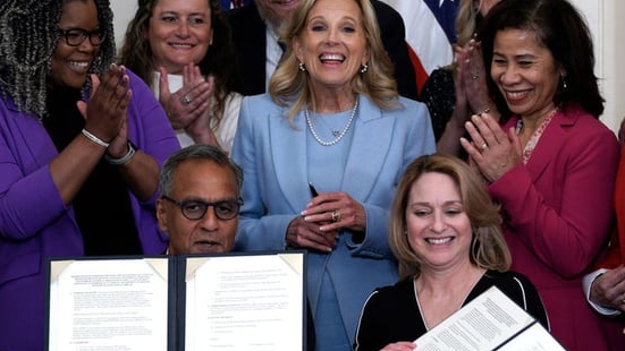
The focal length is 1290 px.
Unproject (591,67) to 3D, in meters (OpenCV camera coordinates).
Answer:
(0.90, -0.35, 4.14)

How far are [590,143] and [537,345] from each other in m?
1.01

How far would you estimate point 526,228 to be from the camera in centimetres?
384

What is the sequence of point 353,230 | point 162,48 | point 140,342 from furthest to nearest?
1. point 162,48
2. point 353,230
3. point 140,342

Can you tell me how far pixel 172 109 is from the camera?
4.70 metres

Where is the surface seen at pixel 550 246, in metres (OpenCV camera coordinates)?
(0.70, 0.21, 3.83)

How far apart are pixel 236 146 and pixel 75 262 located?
1.08 meters

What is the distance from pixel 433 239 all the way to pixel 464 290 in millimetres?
165

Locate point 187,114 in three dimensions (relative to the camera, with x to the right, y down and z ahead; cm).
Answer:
(-45, -22, 470)

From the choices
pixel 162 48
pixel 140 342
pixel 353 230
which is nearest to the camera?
pixel 140 342

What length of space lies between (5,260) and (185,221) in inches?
26.4

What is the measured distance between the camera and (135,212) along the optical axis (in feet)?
13.7

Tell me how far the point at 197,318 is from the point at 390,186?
3.36 ft

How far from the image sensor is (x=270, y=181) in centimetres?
419

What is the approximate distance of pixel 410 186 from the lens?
147 inches

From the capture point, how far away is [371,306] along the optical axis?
3668 millimetres

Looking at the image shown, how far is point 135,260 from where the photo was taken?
333 cm

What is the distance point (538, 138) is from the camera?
13.3 ft

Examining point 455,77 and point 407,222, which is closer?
point 407,222

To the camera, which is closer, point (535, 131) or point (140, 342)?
point (140, 342)

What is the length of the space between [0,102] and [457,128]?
1.55m

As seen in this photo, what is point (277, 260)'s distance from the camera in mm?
3374
